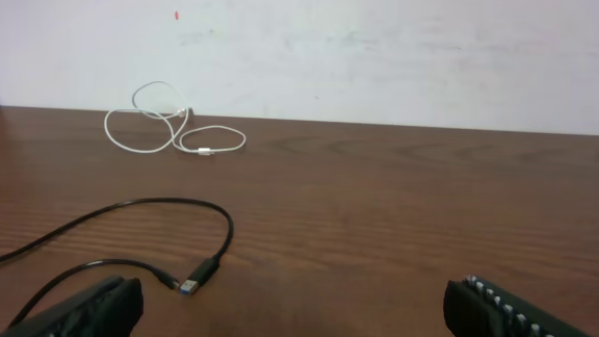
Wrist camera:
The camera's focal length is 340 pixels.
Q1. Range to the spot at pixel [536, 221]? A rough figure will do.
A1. approximately 396 mm

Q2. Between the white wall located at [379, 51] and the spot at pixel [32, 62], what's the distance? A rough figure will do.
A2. approximately 590 mm

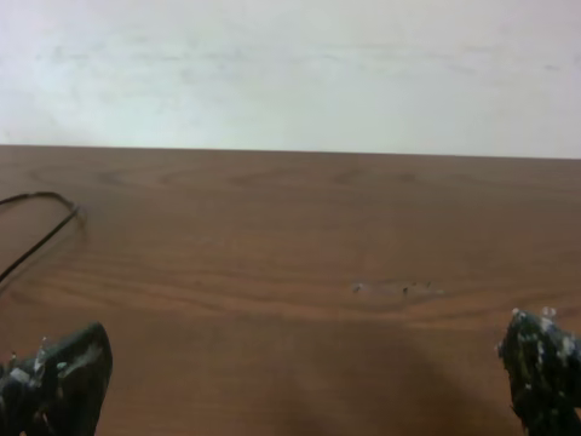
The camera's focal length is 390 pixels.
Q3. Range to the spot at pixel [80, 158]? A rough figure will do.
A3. approximately 602 mm

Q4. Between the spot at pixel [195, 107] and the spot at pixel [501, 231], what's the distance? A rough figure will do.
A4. approximately 445 mm

